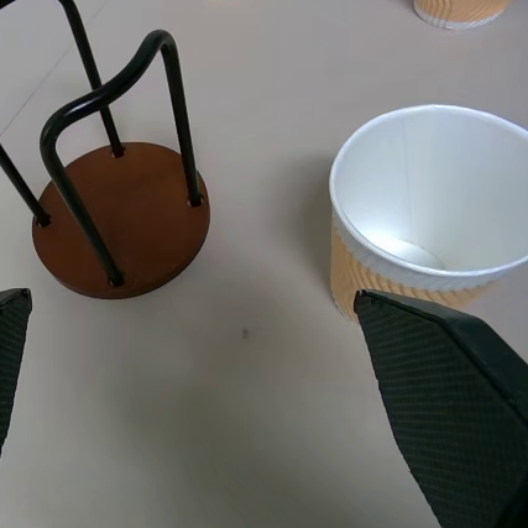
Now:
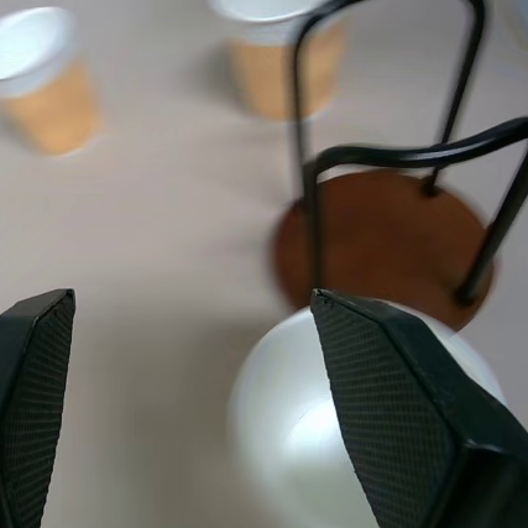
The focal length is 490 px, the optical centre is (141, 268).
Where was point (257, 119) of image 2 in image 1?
[412, 12]
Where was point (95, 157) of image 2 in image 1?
[239, 6]
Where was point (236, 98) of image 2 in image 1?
out of view
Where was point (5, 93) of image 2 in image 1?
out of view
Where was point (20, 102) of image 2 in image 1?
out of view
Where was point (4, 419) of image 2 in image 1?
on the gripper
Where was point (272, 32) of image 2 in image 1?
out of view
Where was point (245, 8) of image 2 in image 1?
out of view
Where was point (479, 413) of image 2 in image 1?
on the gripper
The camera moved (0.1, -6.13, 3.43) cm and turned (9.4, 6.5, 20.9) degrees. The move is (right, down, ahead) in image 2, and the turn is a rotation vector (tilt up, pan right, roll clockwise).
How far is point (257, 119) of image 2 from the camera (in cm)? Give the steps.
Same point in image 1: (412, 12)
Lens distortion: too large to triangulate
Depth ≈ 33.1 cm
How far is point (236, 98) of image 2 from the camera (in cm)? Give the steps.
Same point in image 1: out of view, so can't triangulate
Depth ≈ 34.7 cm
